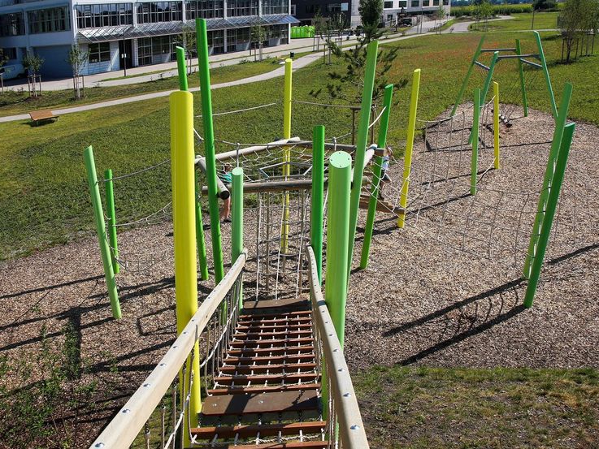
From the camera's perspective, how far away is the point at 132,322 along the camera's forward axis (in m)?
9.52

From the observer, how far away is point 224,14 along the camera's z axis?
174 ft

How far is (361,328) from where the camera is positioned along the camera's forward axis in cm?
892

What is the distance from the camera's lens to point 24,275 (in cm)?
1200

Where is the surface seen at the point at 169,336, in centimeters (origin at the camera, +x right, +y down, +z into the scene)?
(-183, 158, 909)

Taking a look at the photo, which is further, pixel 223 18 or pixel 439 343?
pixel 223 18

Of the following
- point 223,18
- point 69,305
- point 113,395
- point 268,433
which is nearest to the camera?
point 268,433

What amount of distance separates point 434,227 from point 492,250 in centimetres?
152

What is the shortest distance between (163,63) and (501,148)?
122 ft

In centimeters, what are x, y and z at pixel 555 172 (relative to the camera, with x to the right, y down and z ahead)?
(342, -70, 868)

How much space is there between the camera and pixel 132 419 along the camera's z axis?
9.40 ft

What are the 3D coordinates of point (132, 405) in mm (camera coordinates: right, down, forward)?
(-765, 828, 2952)

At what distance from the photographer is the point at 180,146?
4.14 metres

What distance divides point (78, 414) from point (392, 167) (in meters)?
10.9

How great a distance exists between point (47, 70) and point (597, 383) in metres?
46.2

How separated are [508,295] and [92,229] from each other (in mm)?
9059

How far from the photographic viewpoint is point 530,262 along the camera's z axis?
10054mm

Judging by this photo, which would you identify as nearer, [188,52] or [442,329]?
[442,329]

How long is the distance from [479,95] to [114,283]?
333 inches

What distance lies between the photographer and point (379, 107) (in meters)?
22.5

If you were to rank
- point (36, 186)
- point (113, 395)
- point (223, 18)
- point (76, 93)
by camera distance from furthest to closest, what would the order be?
point (223, 18) → point (76, 93) → point (36, 186) → point (113, 395)

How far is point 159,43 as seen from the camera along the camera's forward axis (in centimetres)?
4912

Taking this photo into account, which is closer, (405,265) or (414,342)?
(414,342)
